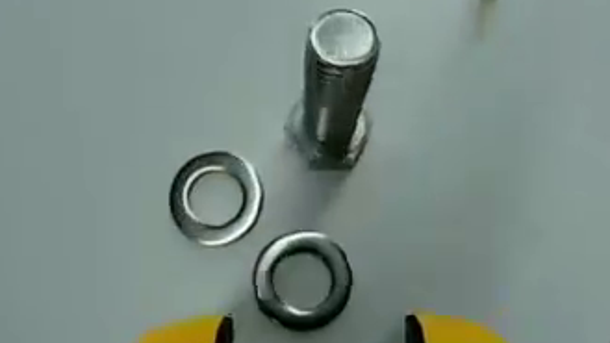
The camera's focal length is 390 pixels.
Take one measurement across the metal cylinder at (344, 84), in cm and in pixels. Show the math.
True span ≈ 1.8 cm
Endpoints: (304, 77), (368, 89)
Span in the image = √((368 − 304)² + (89 − 77)²) = 65 px
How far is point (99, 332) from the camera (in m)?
0.13
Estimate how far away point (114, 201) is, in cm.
14.7
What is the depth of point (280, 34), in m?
0.17
